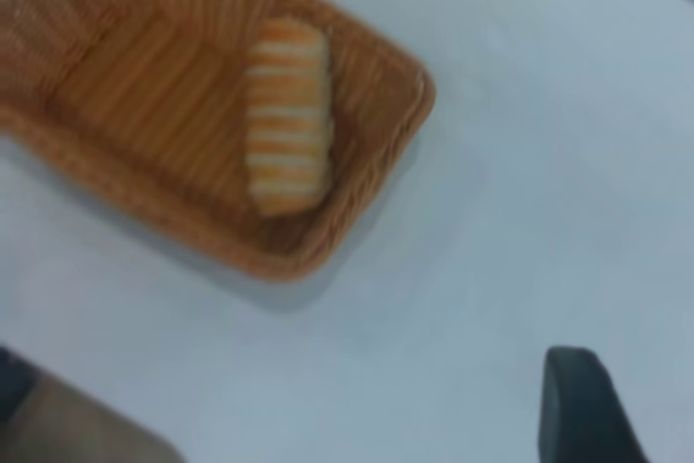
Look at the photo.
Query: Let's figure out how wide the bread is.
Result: I'd say 0.061 m.
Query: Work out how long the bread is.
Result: Estimated 0.142 m.
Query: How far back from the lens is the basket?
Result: The camera is 0.586 m from the basket.
